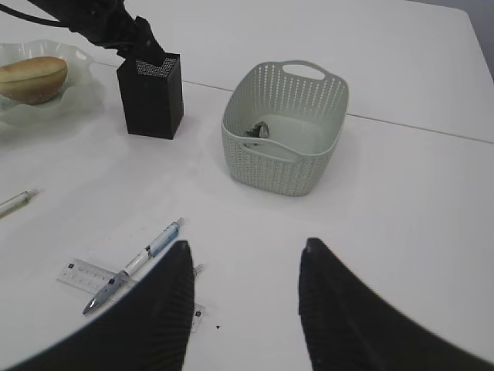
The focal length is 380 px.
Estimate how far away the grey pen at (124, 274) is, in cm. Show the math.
True size ≈ 14.8 cm
Endpoints: (83, 313), (183, 221)
Apparent size = √((183 - 83)² + (313 - 221)²) = 136 px
Distance = focal length × true size / apparent size = 380 × 14.8 / 136 = 41.4 cm
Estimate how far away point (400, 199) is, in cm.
53.5
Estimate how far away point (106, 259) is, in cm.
43.8
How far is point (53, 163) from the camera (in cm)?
54.2
